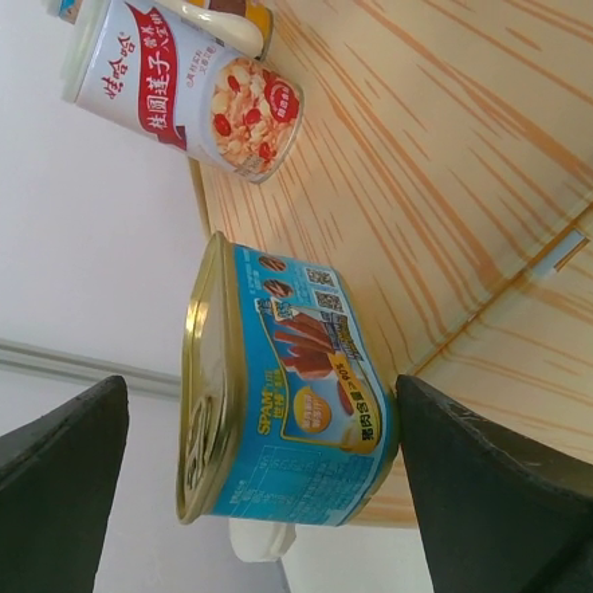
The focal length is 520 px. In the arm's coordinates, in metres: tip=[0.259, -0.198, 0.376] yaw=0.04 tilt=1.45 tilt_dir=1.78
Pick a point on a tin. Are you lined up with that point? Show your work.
Tin: pixel (289, 442)
Spot straight below the gripper: (260, 388)
Gap right in the picture: about 0.013 m
Gap up in the picture: about -0.020 m
Picture right, in the arm's axes = (cos(yaw), sin(yaw)) = (cos(0.04), sin(0.04)) = (0.999, 0.040)
Picture up, in the arm's axes = (-sin(yaw), cos(yaw)) = (-0.040, 0.999)
Move = gap right * picture right + gap up * picture up = 0.013 * (0.999, 0.040) + (-0.020) * (-0.040, 0.999) = (0.014, -0.019) m
Target = tip + move = (0.259, -0.198) + (0.014, -0.019) = (0.273, -0.217) m
Length of the move = sqrt(0.014^2 + (-0.019)^2) = 0.024 m
Lined up (within 0.02 m)? 0.024 >= 0.02, so no
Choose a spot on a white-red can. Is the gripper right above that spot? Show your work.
White-red can: pixel (144, 70)
Spot straight below the gripper: (260, 388)
Gap right in the picture: about -0.057 m
Gap up in the picture: about 0.177 m
Picture right, in the arm's axes = (cos(yaw), sin(yaw)) = (cos(0.04), sin(0.04)) = (0.999, 0.040)
Picture up, in the arm's axes = (-sin(yaw), cos(yaw)) = (-0.040, 0.999)
Move = gap right * picture right + gap up * picture up = -0.057 * (0.999, 0.040) + 0.177 * (-0.040, 0.999) = (-0.064, 0.175) m
Target = tip + move = (0.259, -0.198) + (-0.064, 0.175) = (0.195, -0.023) m
Length of the move = sqrt((-0.064)^2 + 0.175^2) = 0.186 m
Lined up (within 0.02 m)? 0.186 >= 0.02, so no
